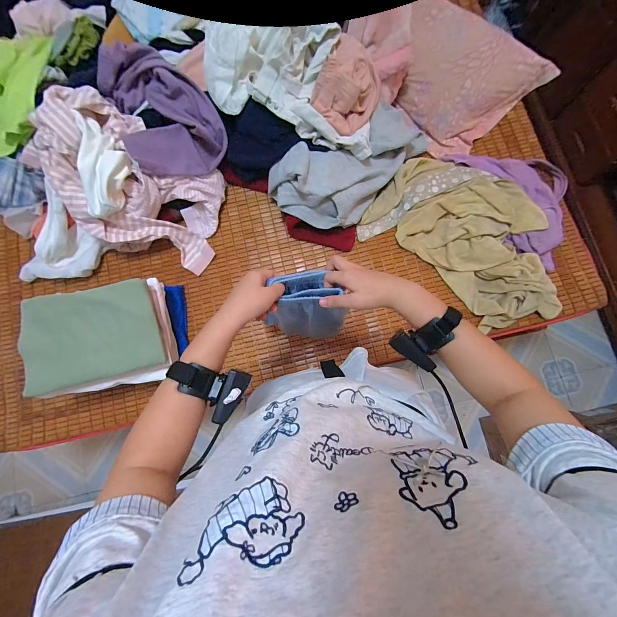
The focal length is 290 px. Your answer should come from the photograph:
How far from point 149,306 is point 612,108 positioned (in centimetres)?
177.0

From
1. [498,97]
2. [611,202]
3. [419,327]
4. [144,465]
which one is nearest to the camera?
[144,465]

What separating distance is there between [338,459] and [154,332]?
1.884ft

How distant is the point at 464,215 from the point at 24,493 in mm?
1985

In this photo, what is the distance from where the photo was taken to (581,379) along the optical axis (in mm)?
1302

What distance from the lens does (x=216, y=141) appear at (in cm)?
82.5

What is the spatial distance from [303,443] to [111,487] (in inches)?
7.94

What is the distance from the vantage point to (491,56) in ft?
2.854

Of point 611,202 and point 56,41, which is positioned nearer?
point 56,41

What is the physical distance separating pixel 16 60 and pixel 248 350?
41.21 inches

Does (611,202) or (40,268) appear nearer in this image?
(40,268)

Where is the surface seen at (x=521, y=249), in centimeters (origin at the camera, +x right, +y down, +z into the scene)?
(60.7, -16.7, 83.4)

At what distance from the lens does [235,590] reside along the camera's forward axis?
156mm

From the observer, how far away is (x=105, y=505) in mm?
246

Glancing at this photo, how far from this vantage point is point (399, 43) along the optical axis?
0.785 metres

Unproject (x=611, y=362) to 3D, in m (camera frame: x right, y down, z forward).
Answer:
(1.368, 0.245, 1.320)

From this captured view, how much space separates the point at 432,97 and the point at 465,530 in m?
1.097

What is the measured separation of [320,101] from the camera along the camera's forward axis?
0.780m

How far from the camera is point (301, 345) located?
831mm

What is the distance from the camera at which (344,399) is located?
359 millimetres

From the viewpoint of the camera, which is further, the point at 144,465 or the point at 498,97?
the point at 498,97

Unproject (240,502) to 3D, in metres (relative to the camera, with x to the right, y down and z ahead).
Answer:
(-0.045, 0.130, 0.196)

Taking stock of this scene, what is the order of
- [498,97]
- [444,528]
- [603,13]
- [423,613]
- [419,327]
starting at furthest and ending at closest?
[603,13] → [498,97] → [419,327] → [444,528] → [423,613]
